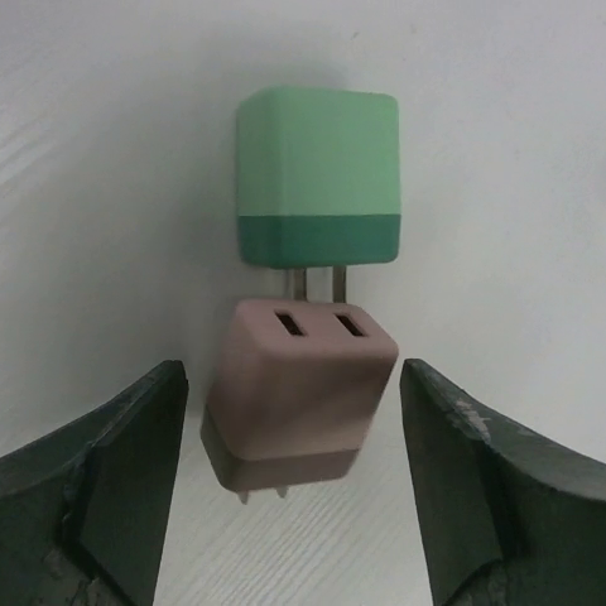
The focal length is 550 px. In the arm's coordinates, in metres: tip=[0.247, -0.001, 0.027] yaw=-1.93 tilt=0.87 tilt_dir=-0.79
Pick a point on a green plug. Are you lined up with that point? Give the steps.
Green plug: pixel (316, 133)
Spot straight below the gripper: (293, 373)
Offset right in the picture ≈ 0.003 m
Offset up in the picture ≈ 0.063 m
Picture right, in the arm's axes = (cos(yaw), sin(yaw)) = (cos(-1.93), sin(-1.93)) = (-0.352, -0.936)
Picture up, in the arm's axes = (-sin(yaw), cos(yaw)) = (0.936, -0.352)
Move = offset right × picture right + offset up × picture up = 0.003 × (-0.352, -0.936) + 0.063 × (0.936, -0.352) = (0.058, -0.025) m
New position = tip + move = (0.247, -0.001) + (0.058, -0.025) = (0.305, -0.026) m
Distance to move = √(0.058² + (-0.025)²) = 0.063 m
Lined up (within 0.02 m)? 0.063 ≥ 0.02, so no
